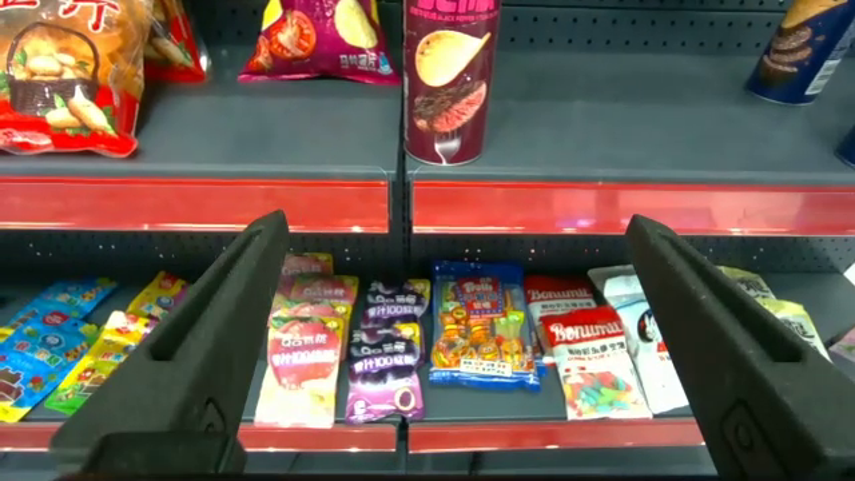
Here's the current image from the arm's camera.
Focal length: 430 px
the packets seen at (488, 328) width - 6.2 inches.
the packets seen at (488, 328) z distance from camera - 26.9 inches.
